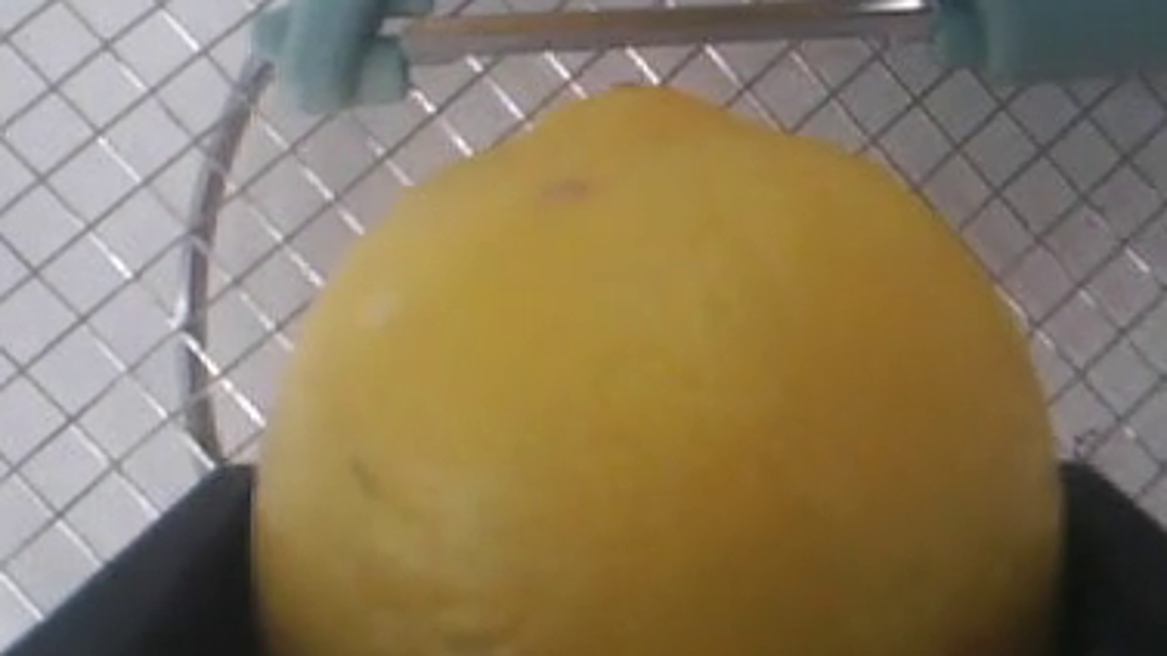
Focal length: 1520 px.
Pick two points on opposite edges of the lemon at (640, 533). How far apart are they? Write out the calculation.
Actual size: about 5.3 cm
Opposite edges: (255, 533), (1060, 533)
Size in the image = 1060 - 255 = 805 px
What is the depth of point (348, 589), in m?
0.091
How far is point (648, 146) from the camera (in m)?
0.101
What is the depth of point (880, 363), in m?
0.095
